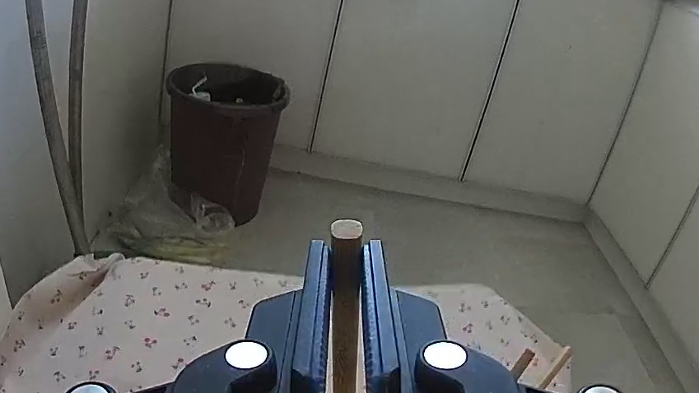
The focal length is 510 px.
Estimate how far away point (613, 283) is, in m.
1.156
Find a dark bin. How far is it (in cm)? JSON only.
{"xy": [223, 140], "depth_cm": 96.2}
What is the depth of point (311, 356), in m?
0.078
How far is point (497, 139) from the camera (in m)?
1.273
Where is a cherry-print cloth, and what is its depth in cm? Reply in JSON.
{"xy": [123, 321], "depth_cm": 45.8}
